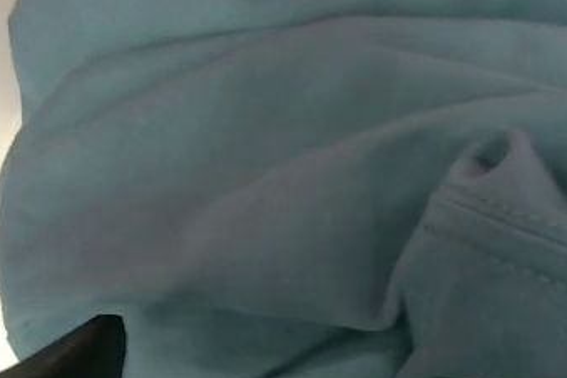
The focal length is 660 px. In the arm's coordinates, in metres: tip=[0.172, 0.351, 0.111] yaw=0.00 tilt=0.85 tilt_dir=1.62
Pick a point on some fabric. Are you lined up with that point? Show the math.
Fabric: at (407, 45)
Spot straight below the gripper: (288, 331)
Gap right in the picture ≈ 0.030 m
Gap up in the picture ≈ 0.072 m
Picture right, in the arm's axes = (cos(yaw), sin(yaw)) = (cos(0.00), sin(0.00)) = (1.000, 0.000)
Picture up, in the arm's axes = (-sin(yaw), cos(yaw)) = (0.000, 1.000)
Move = gap right × picture right + gap up × picture up = 0.030 × (1.000, 0.000) + 0.072 × (0.000, 1.000) = (0.030, 0.072) m
Target = tip + move = (0.172, 0.351) + (0.030, 0.072) = (0.202, 0.423) m
Distance to move = √(0.030² + 0.072²) = 0.078 m
Lined up (within 0.02 m)? 0.078 ≥ 0.02, so no
